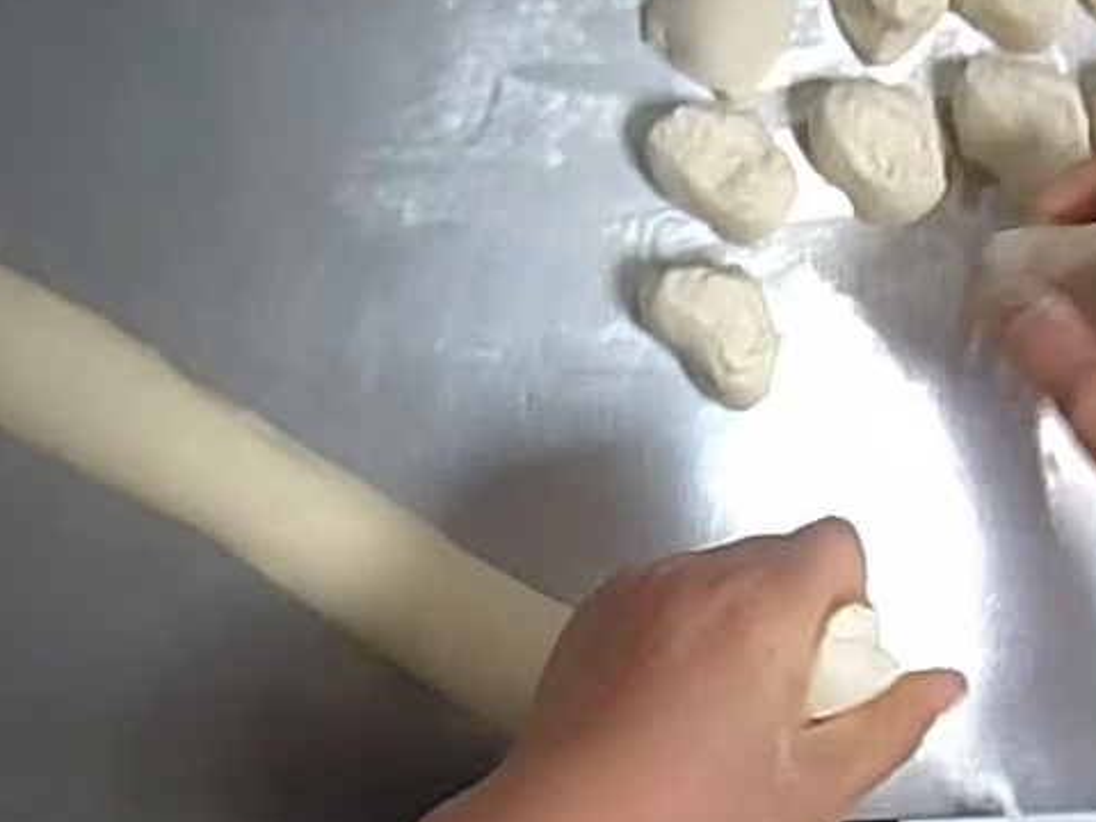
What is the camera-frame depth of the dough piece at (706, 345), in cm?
53.0
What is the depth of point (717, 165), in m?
0.520
